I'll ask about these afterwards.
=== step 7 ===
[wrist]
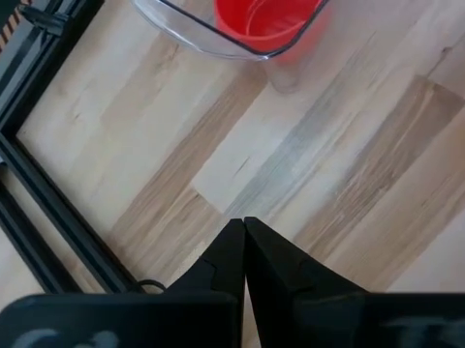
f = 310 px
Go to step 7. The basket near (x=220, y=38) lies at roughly 18.8 centimetres from the camera.
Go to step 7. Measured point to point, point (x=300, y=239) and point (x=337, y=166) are 6.5 centimetres apart.
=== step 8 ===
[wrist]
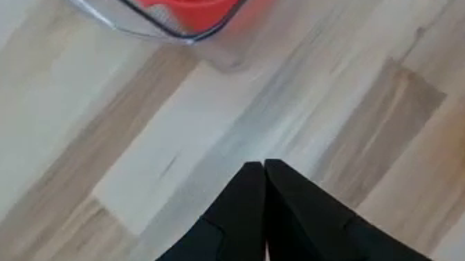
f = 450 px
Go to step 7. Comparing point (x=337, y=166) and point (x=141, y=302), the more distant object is point (x=337, y=166).
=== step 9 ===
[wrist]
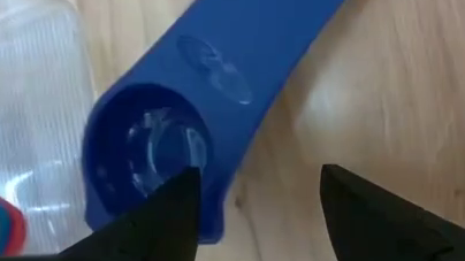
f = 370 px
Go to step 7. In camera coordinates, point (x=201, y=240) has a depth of 28.1 centimetres.
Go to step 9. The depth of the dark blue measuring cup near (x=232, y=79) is 10.4 centimetres.
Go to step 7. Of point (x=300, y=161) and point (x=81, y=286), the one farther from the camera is point (x=81, y=286).
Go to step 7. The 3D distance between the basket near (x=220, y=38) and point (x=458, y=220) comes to 20.4 centimetres.
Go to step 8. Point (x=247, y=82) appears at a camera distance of 28.4 centimetres.
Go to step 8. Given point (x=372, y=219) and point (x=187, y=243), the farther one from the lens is point (x=372, y=219).
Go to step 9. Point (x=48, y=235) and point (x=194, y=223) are 11.3 centimetres apart.
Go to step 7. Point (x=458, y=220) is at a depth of 22.7 centimetres.
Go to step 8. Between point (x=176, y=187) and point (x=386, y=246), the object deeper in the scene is point (x=176, y=187).
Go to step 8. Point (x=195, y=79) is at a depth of 29.1 centimetres.
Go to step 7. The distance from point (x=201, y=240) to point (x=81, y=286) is 14.1 centimetres.
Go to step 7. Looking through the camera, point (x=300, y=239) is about 25.6 centimetres away.
